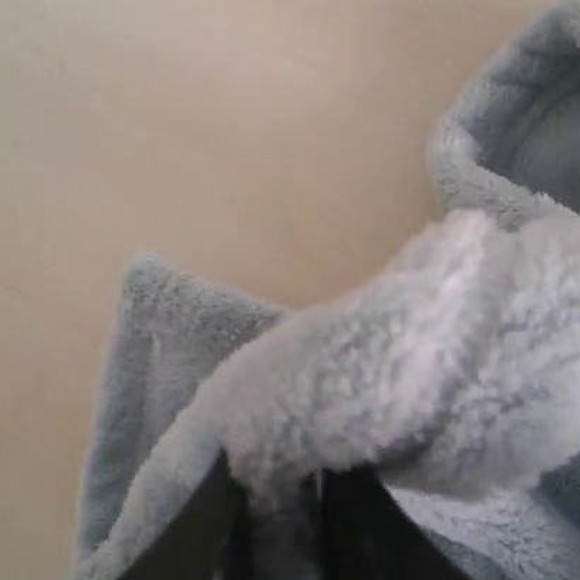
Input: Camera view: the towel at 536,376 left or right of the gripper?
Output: right
